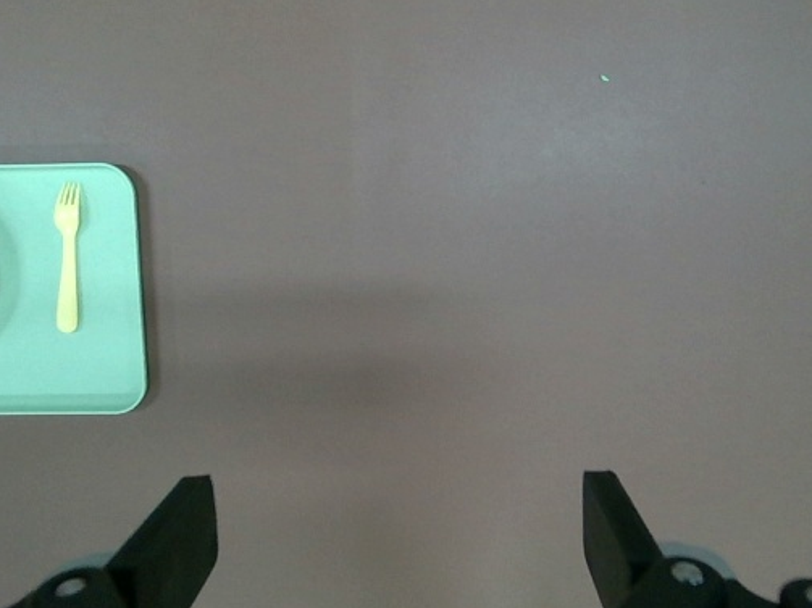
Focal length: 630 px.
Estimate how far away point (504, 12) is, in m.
0.614
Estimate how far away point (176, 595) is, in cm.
12.7
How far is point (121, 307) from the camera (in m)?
0.655
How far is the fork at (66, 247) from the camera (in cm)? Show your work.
Physical span ≈ 15.9 cm
Edges: (64, 333), (68, 183)
Apparent span = √((68 - 64)² + (333 - 183)²) = 150 px
Depth = focal length × physical span / apparent span = 630 × 15.9 / 150 = 66.8 cm
